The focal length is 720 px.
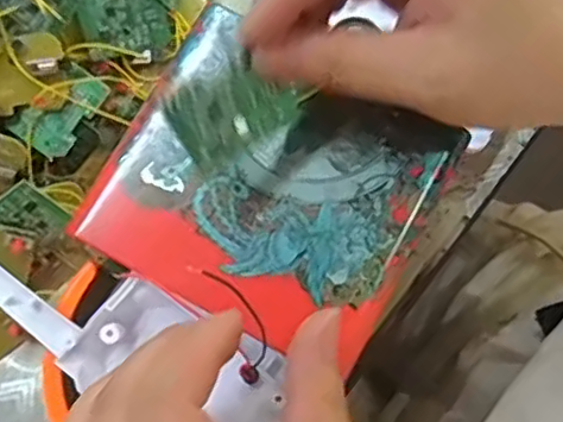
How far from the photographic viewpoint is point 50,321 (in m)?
0.272

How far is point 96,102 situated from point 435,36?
0.581ft

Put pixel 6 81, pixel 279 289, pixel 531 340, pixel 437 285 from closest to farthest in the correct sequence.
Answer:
pixel 279 289
pixel 6 81
pixel 531 340
pixel 437 285

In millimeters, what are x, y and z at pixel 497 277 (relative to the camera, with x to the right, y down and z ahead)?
(140, 43, 460)

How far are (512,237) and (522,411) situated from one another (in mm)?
168

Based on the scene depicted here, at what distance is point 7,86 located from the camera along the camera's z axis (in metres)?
0.334

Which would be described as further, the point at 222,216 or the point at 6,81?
the point at 6,81

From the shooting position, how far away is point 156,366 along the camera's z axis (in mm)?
197

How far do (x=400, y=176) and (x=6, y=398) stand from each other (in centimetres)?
21.8

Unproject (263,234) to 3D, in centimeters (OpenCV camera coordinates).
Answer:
(-0.6, 0.9, 26.7)

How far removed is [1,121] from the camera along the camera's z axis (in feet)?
1.109

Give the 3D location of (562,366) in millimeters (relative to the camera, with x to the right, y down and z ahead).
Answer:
(139, 77, 347)

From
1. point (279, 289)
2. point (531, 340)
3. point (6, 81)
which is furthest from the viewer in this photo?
point (531, 340)

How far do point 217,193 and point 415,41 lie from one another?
94 mm

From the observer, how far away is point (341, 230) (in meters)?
0.264

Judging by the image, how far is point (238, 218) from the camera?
0.269 meters

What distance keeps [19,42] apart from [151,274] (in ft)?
0.448

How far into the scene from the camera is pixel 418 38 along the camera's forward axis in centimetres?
22.2

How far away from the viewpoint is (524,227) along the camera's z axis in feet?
1.573

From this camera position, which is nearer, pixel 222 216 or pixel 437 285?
pixel 222 216

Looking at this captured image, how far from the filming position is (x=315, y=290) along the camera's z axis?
26.0 centimetres

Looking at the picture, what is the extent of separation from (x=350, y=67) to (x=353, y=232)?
6.4 cm
